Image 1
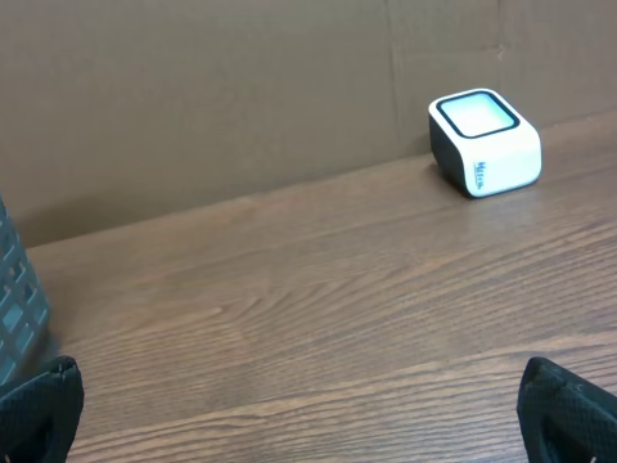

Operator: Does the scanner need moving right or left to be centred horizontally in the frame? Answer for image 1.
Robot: left
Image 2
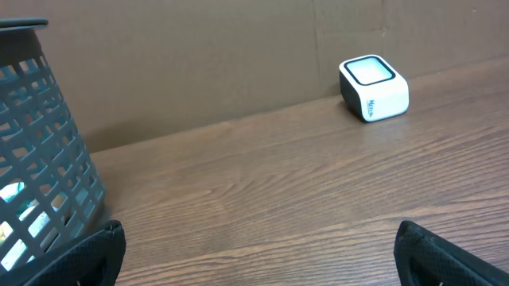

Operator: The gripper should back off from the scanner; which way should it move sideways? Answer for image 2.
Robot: left
